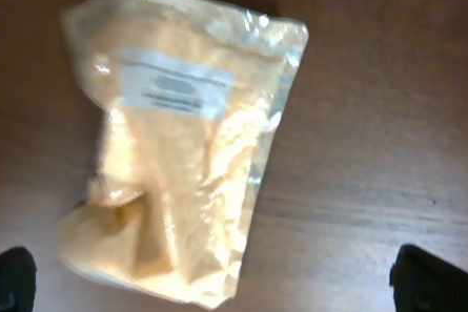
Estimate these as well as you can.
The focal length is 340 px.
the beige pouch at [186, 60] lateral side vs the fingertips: left
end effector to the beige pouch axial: 13.4 centimetres
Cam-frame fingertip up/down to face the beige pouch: up
